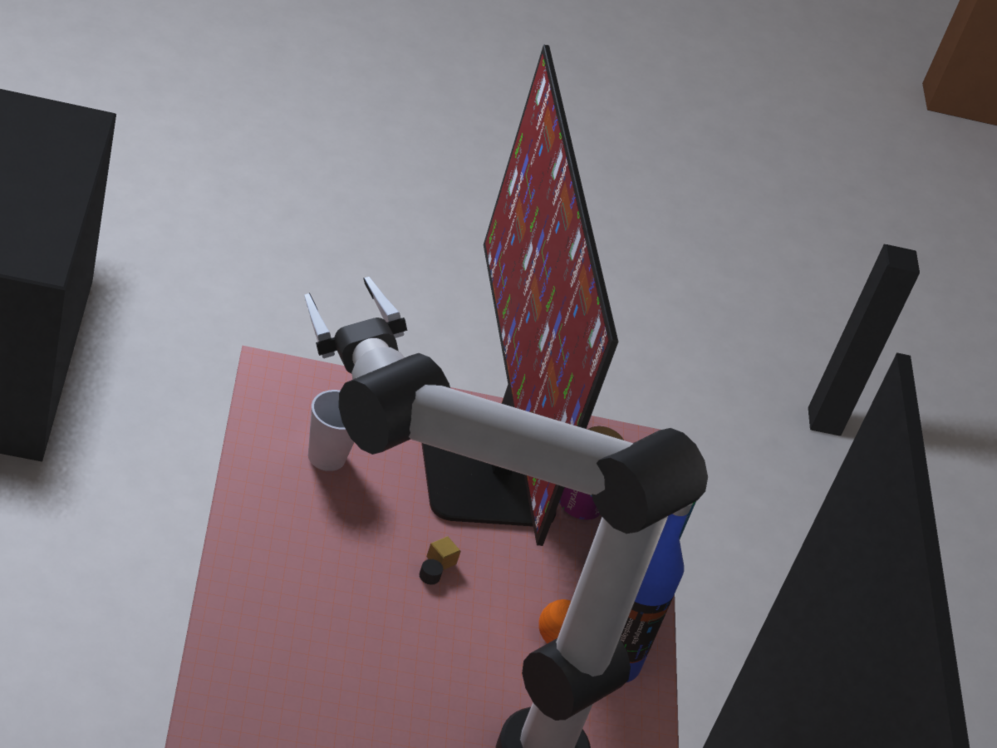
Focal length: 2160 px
(1) Find the distance between the cube located at (444, 552) and the monitor located at (536, 314). (in m) Use a full sentence.
Solution: As the crow flies, the cube located at (444, 552) to the monitor located at (536, 314) is 0.32 m.
(2) What's the camera depth reading for the cube located at (444, 552) (m)? Use a full sentence.
Solution: The distance between the lens and the cube located at (444, 552) is 2.72 m.
(3) Is the monitor located at (536, 314) nearer to the camera than the surface at (80, 39), or the other way round? Use a full sentence.
Solution: From the camera's viewpoint, the closer of the surface at (80, 39) and the monitor located at (536, 314) is the monitor located at (536, 314).
(4) Distance of the surface at (333, 340) from the lens (m)? Use a full sentence.
Solution: The surface at (333, 340) appears at a camera distance of 2.43 m.
(5) Range to the cup located at (327, 433) (m)? Use a full sentence.
Solution: From the lens, the cup located at (327, 433) is about 2.76 m away.
(6) Is the surface at (326, 456) in excess of 4 m from the lens? (yes/no)
Solution: No.
(7) Tell me how far into the scene the surface at (315, 436) sits, measured from the camera. (in m) Use a full sentence.
Solution: The surface at (315, 436) appears at a camera distance of 2.78 m.
(8) Find the distance between the surface at (61, 12) and the camera. (in m) Use a full sentence.
Solution: The estimated depth of the surface at (61, 12) from the camera is 4.91 m.
